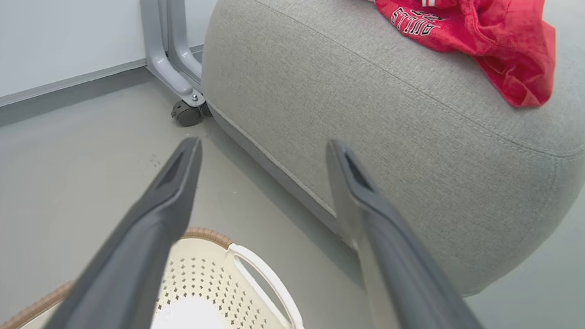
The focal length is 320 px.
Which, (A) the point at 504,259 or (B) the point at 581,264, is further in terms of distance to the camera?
(B) the point at 581,264

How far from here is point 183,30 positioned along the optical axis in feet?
2.32

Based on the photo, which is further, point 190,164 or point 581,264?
point 581,264

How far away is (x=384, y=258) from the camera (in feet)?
0.24

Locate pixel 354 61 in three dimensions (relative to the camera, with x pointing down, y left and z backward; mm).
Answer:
(-124, -74, -375)

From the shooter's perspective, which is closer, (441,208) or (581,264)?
(441,208)

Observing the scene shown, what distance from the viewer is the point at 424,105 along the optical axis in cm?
34.5

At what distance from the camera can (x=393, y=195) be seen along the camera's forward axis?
0.39 m

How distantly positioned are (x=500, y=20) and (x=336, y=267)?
16.31 inches

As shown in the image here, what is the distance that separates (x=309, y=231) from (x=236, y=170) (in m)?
0.18

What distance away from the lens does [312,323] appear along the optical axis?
0.48 m

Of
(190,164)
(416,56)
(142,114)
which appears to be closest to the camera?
(190,164)

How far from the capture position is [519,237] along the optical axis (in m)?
0.34

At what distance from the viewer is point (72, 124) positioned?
1.994 ft

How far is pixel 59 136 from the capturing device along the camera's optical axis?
58.0 centimetres

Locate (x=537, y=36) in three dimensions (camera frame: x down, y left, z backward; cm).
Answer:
(-11.9, -22.8, -30.0)

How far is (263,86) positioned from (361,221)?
40.1 cm

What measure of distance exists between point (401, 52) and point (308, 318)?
0.39m

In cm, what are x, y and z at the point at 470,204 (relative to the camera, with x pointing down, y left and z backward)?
(3.9, -17.9, -34.2)

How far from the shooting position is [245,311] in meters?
0.40

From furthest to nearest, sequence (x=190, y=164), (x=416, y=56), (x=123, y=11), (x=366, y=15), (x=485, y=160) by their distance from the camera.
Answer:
(x=123, y=11) > (x=366, y=15) > (x=416, y=56) > (x=485, y=160) > (x=190, y=164)

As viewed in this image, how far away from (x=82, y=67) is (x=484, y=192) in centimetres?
72.5

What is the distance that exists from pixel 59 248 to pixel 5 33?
1.258 feet
